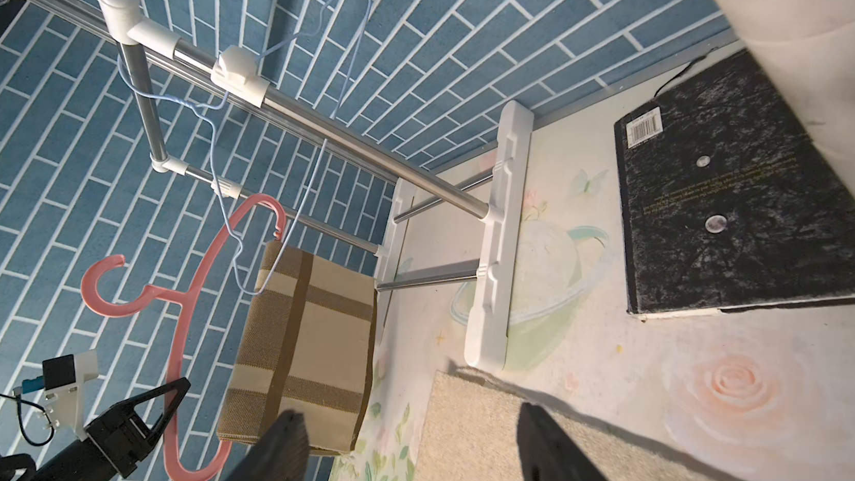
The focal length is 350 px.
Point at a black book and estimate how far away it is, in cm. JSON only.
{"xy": [745, 225], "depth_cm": 27.0}
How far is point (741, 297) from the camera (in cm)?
25.9
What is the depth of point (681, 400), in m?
0.281
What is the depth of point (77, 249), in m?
0.634
